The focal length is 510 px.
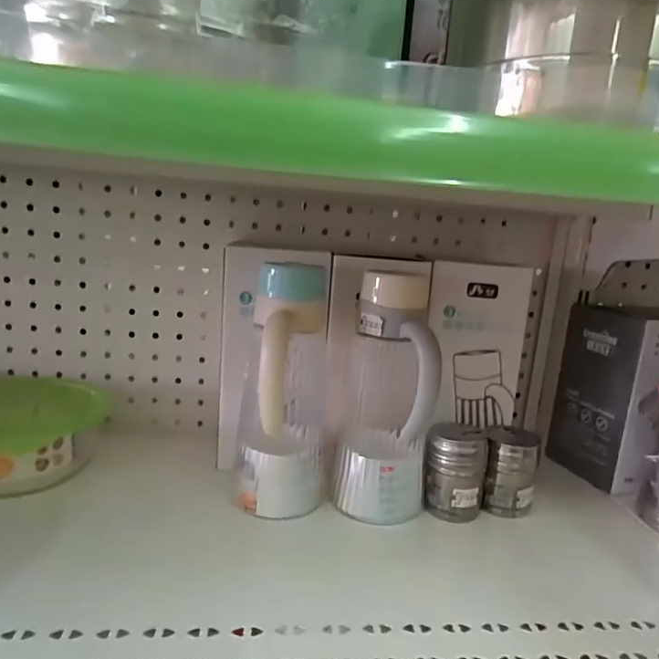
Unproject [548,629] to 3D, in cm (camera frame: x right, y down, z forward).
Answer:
(13.6, 18.6, 31.6)

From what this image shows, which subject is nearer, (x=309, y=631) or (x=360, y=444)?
(x=309, y=631)

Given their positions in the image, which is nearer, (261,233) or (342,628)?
(342,628)

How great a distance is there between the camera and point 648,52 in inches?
9.39

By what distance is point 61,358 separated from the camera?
0.555m

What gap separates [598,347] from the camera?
513 mm

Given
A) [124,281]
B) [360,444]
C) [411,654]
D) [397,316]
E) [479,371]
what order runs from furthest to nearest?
[124,281], [479,371], [360,444], [397,316], [411,654]

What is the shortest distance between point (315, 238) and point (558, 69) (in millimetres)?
331

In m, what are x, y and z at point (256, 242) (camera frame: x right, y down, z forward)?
(-0.077, -0.093, 0.551)

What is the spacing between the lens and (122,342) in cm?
55.7

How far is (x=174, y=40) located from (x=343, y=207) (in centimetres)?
35.3

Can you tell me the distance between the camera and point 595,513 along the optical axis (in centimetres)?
47.1

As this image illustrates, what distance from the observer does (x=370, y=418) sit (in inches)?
17.45

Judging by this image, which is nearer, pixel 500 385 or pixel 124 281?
pixel 500 385

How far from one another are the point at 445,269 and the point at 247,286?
181mm

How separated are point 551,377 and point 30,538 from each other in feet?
1.742

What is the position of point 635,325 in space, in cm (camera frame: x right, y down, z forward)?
(28.4, -0.4, 47.0)

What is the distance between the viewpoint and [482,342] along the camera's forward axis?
0.486 metres

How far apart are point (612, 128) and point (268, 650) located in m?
0.331

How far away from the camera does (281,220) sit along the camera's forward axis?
0.550m

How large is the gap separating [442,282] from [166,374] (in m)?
0.314

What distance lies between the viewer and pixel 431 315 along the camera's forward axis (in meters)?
0.475

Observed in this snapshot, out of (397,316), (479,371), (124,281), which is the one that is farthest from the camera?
(124,281)
